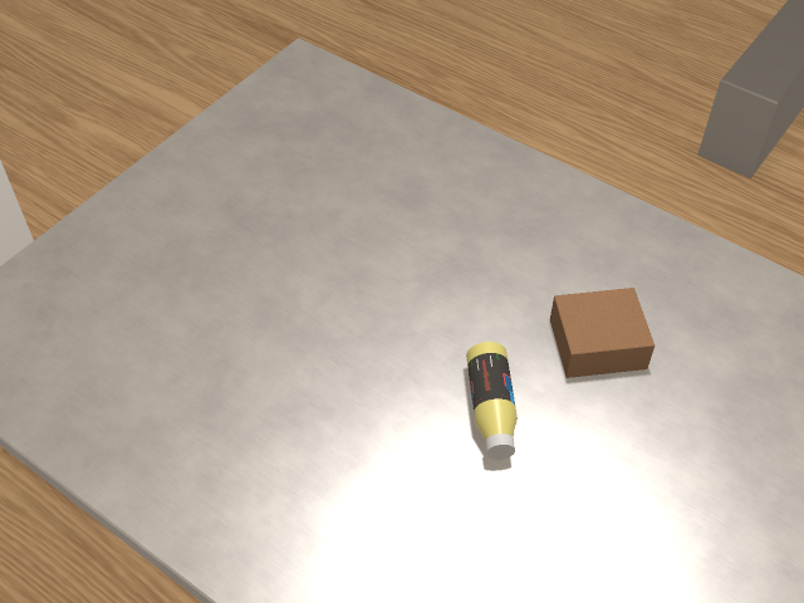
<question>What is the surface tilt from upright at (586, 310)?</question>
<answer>~90°</answer>
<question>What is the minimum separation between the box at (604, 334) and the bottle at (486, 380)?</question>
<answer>~0.064 metres</answer>
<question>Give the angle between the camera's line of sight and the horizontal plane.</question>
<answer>~51°</answer>
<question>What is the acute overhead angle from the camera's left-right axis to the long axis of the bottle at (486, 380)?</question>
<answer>~86°</answer>
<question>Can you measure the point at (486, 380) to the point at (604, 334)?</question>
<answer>~0.145 metres</answer>
